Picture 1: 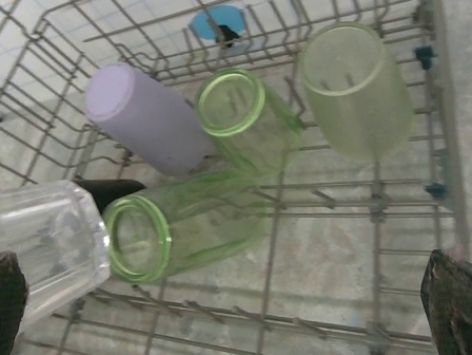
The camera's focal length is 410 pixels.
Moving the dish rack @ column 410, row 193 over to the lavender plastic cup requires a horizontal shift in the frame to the left.
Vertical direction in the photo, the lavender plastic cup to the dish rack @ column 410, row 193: down.
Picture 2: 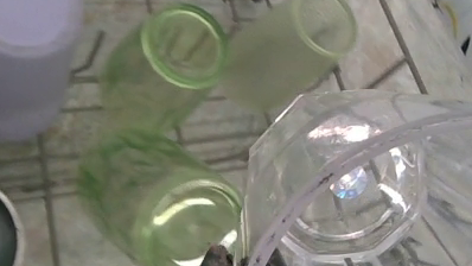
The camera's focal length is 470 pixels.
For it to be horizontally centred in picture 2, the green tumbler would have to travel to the right.
